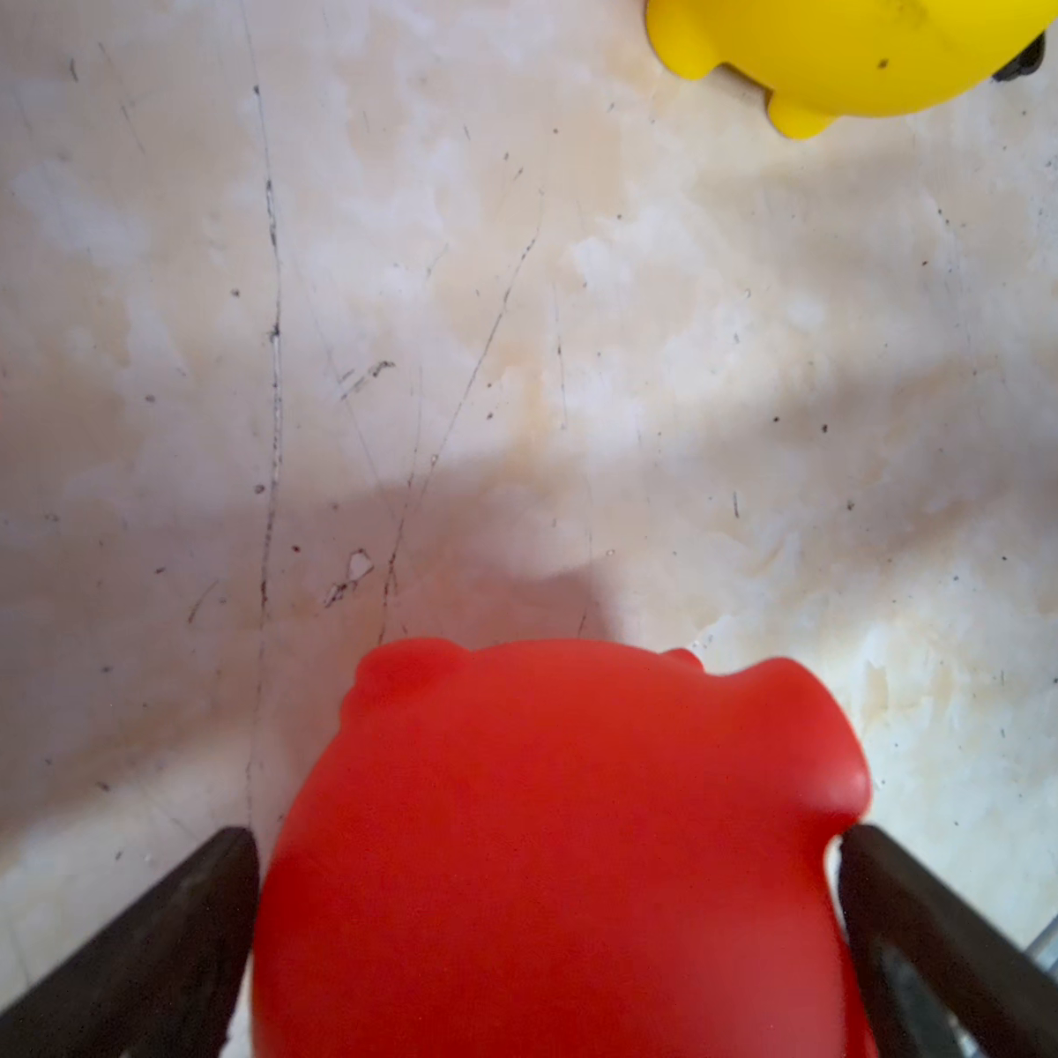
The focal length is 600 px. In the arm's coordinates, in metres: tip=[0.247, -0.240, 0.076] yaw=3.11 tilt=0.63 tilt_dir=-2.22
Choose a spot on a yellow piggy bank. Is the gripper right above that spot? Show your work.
Yellow piggy bank: at (843, 56)
Where the gripper would land: (543, 859)
Gap right in the picture ≈ 0.097 m
Gap up in the picture ≈ 0.168 m
Picture right, in the arm's axes = (cos(yaw), sin(yaw)) = (cos(3.11), sin(3.11)) = (-1.000, 0.032)
Picture up, in the arm's axes = (-sin(yaw), cos(yaw)) = (-0.032, -1.000)
Move = gap right × picture right + gap up × picture up = 0.097 × (-1.000, 0.032) + 0.168 × (-0.032, -1.000) = (-0.102, -0.165) m
Goal = tip + move = (0.247, -0.240) + (-0.102, -0.165) = (0.145, -0.405) m
Length of the move = √((-0.102)² + (-0.165)²) = 0.194 m
Lined up (within 0.02 m)? 0.194 ≥ 0.02, so no
